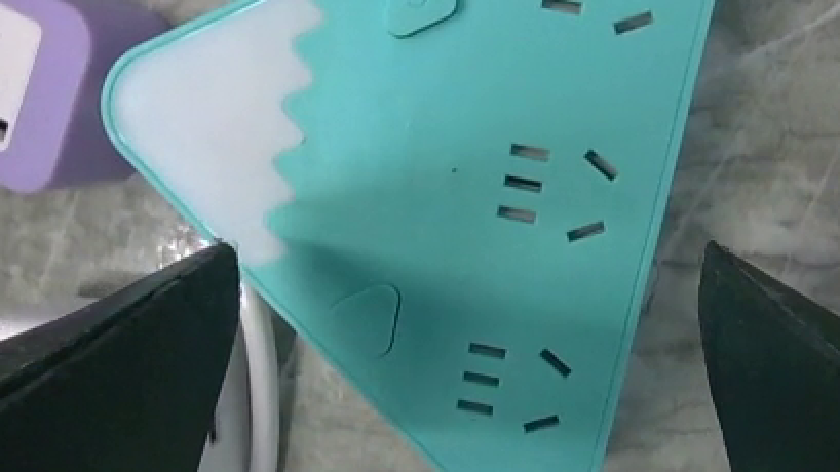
Which way does the purple power strip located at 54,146 travel if it's shoved inward, toward the photo's middle, left or right? Answer: right
If the teal triangular socket block located at 442,198 were exchanged with the purple power strip, would the teal triangular socket block located at 442,198 have to travel rightward in the camera's view? Answer: no
